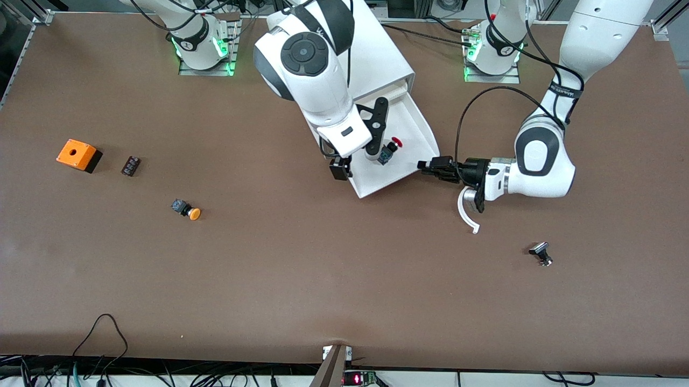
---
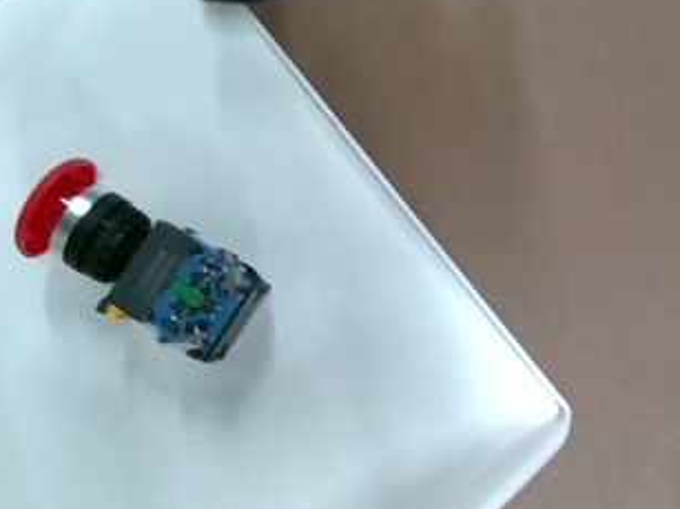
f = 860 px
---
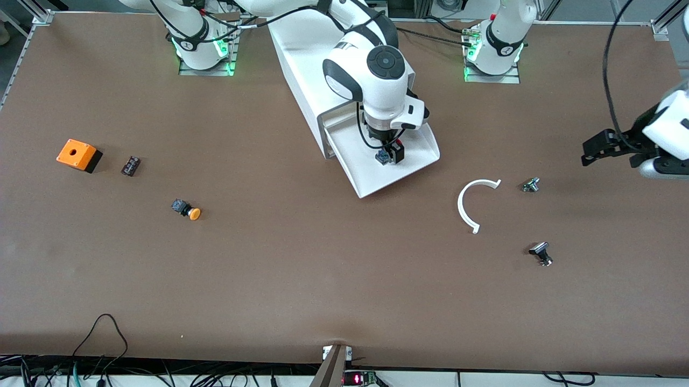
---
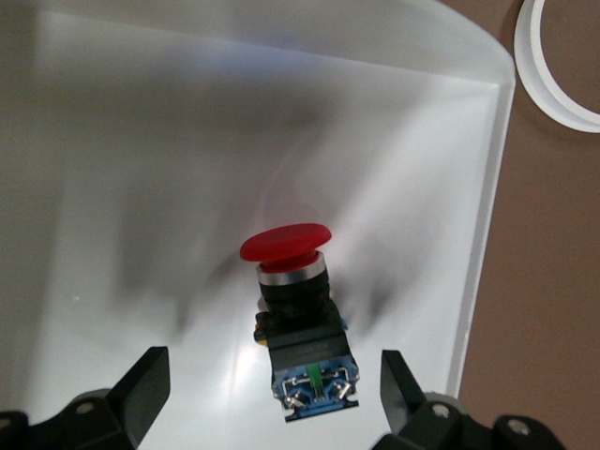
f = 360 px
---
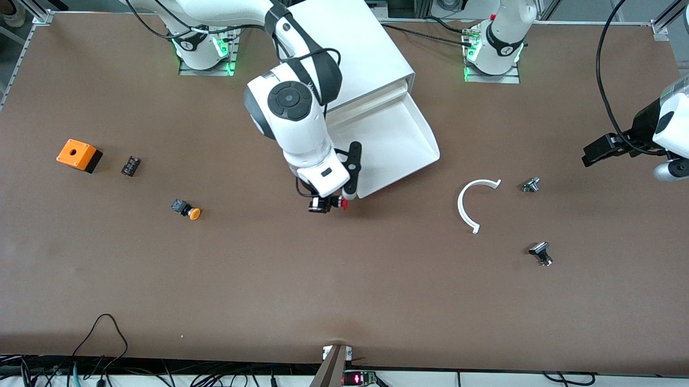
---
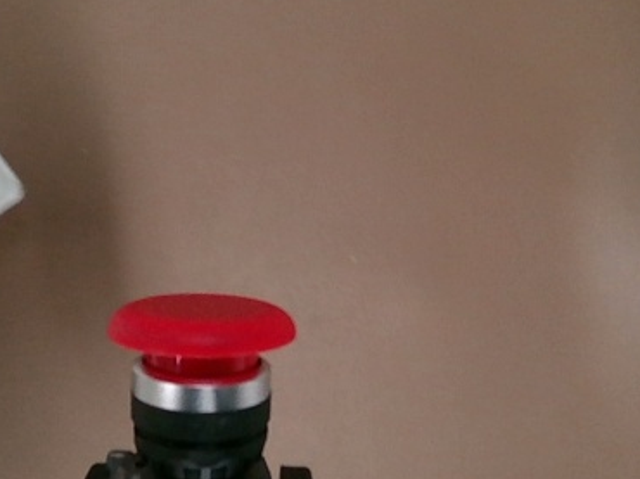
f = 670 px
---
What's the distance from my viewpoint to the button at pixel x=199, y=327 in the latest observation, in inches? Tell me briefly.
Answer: It's about 5.0 inches away.
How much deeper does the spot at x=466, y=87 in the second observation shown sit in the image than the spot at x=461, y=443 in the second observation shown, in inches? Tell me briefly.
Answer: 6.2 inches behind.
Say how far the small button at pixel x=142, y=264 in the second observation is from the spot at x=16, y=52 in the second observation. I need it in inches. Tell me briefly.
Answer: About 4.2 inches.
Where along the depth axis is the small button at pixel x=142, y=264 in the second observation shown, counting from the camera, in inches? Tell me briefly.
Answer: 11.4 inches, roughly.
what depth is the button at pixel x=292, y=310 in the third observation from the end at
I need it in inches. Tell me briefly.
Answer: Approximately 5.7 inches.
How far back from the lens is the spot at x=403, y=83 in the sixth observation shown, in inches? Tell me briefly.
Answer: I'd estimate 16.1 inches.
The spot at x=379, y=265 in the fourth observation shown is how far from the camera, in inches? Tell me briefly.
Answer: I'd say 6.9 inches.
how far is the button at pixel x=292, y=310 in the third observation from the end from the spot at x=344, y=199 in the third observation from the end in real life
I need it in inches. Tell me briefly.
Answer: It comes to 2.3 inches.
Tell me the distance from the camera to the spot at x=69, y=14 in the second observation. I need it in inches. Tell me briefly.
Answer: It's about 13.3 inches away.
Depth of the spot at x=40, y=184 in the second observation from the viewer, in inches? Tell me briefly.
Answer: 11.6 inches, roughly.
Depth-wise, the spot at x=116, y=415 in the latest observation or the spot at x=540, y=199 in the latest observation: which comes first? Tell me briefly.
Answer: Should be the spot at x=116, y=415 in the latest observation.
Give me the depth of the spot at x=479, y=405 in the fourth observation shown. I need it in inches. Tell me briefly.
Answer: Around 13.1 inches.
